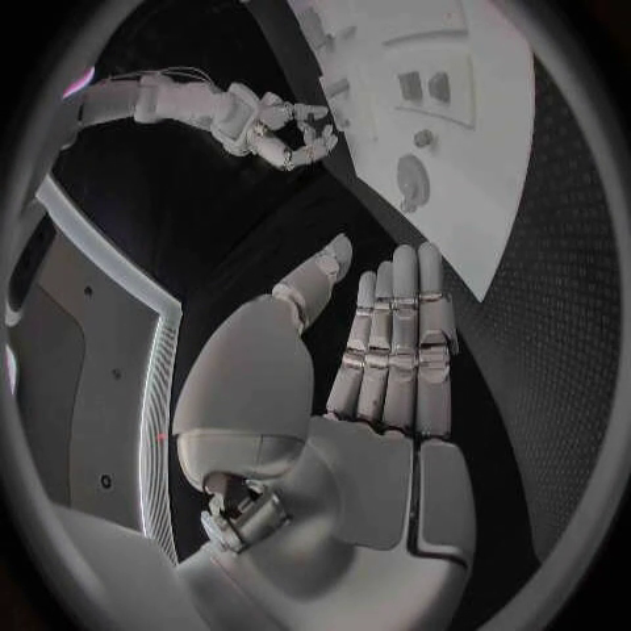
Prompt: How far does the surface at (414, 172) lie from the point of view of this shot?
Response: around 182 millimeters

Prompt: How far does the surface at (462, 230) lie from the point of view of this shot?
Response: around 162 millimeters

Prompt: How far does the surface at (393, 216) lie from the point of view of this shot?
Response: around 354 millimeters

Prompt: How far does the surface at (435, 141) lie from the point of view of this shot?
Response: around 129 millimeters

